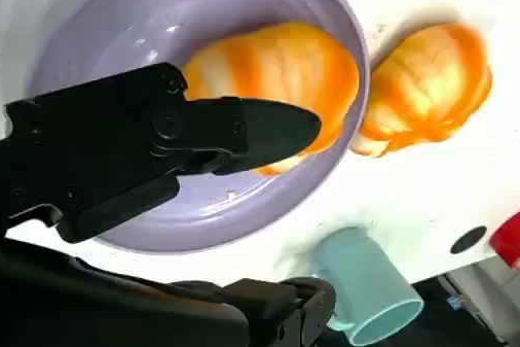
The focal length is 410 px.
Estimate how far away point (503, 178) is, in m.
0.46
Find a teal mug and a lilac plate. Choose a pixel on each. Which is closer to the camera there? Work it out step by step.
Teal mug: pixel (372, 288), depth: about 36.5 cm
Lilac plate: pixel (133, 20), depth: about 18.6 cm
Comparison: 18.6 < 36.5
Closer to the camera: lilac plate
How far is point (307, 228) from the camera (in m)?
0.38
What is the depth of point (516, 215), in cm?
55.0
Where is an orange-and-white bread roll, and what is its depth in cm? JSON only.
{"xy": [284, 71], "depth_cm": 20.2}
